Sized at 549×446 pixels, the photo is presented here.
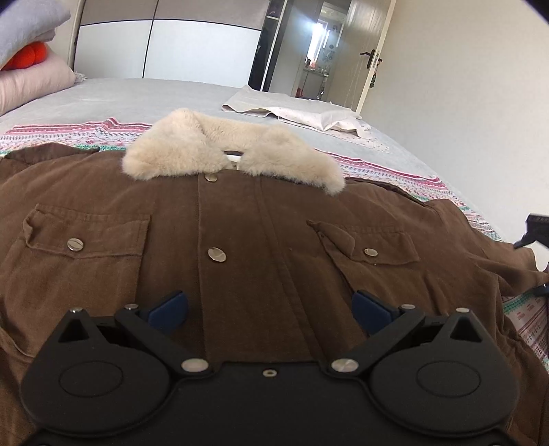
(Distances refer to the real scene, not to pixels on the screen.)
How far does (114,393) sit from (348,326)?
14.2 centimetres

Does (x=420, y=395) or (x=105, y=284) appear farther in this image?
(x=105, y=284)

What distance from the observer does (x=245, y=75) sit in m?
1.698

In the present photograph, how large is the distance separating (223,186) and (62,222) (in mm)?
162

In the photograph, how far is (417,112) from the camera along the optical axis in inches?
52.45

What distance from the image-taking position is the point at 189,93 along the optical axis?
787mm

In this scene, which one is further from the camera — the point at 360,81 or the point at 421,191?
the point at 360,81

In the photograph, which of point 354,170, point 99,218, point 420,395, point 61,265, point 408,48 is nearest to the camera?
point 420,395

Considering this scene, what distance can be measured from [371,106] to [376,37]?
0.630 m

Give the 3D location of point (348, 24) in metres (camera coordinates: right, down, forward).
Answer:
(0.793, -2.093, 1.824)

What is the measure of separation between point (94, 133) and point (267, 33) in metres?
1.824

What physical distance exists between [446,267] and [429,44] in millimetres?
1777

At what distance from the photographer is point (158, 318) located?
0.101m

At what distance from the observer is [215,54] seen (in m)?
1.535

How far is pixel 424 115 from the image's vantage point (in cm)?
128.3

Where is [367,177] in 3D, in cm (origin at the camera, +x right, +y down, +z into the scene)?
(19.4, -11.0, 46.9)

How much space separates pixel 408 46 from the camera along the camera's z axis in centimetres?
125.0

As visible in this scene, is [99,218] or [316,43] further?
[316,43]

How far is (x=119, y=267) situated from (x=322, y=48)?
4682 mm

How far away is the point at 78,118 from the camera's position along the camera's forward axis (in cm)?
42.0

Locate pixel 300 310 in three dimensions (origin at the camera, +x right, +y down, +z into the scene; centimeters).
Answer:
(2.0, 5.0, 16.0)

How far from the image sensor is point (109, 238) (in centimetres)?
17.1

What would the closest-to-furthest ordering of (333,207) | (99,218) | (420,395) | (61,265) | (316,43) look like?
(420,395) → (61,265) → (99,218) → (333,207) → (316,43)
